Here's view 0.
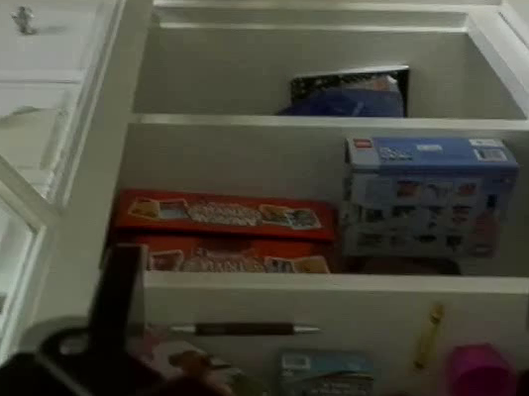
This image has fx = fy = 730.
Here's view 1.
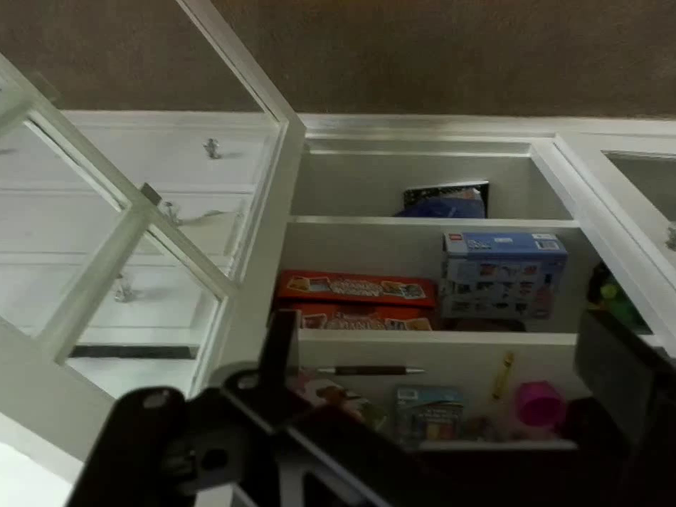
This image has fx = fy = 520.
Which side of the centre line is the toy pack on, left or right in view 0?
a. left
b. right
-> b.
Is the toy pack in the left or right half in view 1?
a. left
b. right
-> b.
